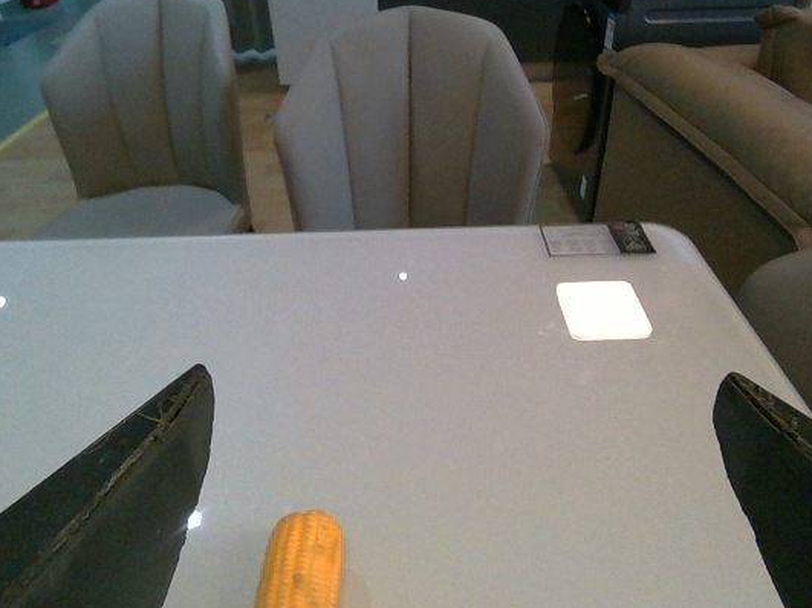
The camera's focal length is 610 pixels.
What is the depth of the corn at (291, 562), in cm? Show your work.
True size ≈ 5.1 cm
Edge pixels: (263, 562), (344, 562)
Size in pixels = 344 - 263 = 81 px
Distance = focal length * true size / size in pixels = 610 * 5.1 / 81 = 38.4 cm
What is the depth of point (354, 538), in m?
0.444
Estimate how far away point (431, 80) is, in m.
1.013
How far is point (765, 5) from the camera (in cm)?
160.6
